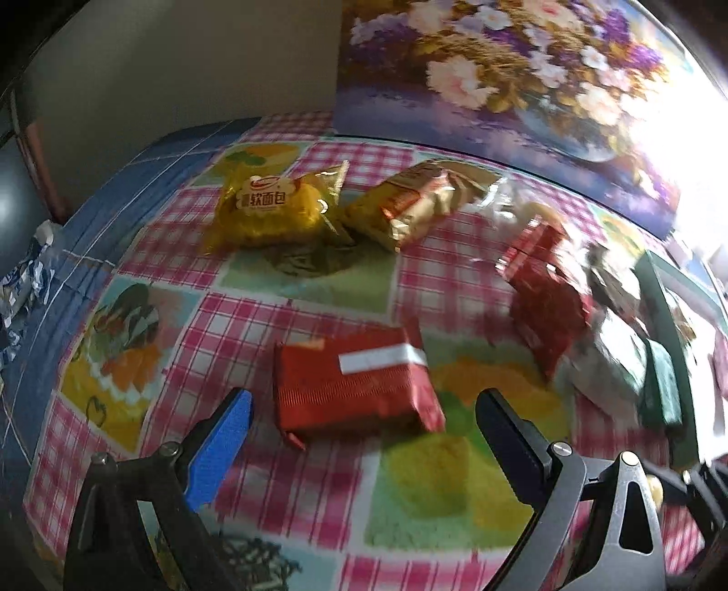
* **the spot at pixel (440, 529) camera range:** 4 inches
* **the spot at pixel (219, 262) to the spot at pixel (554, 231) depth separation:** 2 inches
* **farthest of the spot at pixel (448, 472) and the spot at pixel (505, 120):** The spot at pixel (505, 120)
